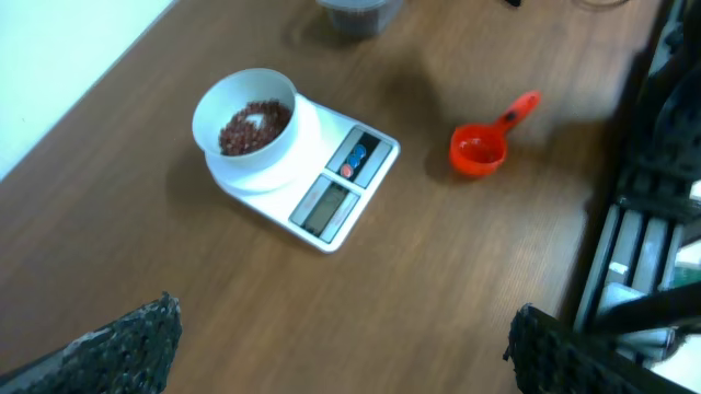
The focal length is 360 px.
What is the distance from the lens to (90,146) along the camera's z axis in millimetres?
522

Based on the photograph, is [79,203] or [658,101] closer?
[658,101]

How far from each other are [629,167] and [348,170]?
29.2 centimetres

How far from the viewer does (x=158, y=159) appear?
0.488 metres

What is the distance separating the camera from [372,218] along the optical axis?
39.9 centimetres

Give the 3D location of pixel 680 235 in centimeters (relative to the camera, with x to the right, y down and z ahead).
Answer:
(30.8, 3.6, 32.9)

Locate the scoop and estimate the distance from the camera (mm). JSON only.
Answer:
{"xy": [481, 145], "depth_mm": 405}

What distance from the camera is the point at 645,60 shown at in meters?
0.433

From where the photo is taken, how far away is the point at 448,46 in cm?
49.2

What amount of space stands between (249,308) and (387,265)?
0.504ft

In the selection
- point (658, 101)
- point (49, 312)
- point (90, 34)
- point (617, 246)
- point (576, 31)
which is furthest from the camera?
point (90, 34)

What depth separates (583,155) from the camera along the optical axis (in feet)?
1.289

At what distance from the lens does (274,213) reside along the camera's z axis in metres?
0.397

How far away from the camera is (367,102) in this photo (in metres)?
0.472

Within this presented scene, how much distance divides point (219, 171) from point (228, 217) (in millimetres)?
57

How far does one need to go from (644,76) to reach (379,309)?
1.380 feet

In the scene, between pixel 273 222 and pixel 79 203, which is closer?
pixel 273 222

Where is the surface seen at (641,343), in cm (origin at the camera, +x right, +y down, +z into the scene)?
(24.2, 12.2, 29.4)
